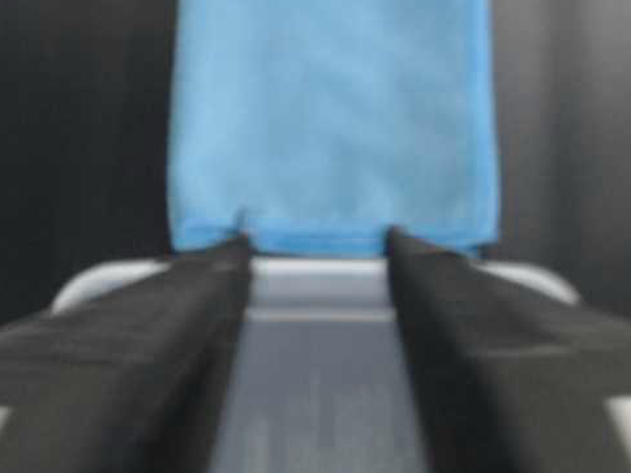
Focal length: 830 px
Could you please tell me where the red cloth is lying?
The cloth is blue, on a dark surface.
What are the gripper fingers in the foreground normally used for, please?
They are normally used to grasp and hold objects.
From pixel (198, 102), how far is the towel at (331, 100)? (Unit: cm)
Around 6.4 centimetres.
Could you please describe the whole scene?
A light blue cloth with darker blue edges lies on a dark, slightly shiny surface and runs out of view at the top. Two blurry dark gripper fingers reach in from the bottom corners towards its near edge. Between and behind the fingers is a grey area with a pale, rounded rim.
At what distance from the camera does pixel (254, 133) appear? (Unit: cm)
Somewhere near 39.4 centimetres.
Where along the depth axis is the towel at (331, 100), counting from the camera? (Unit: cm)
The depth is 39.8 centimetres.
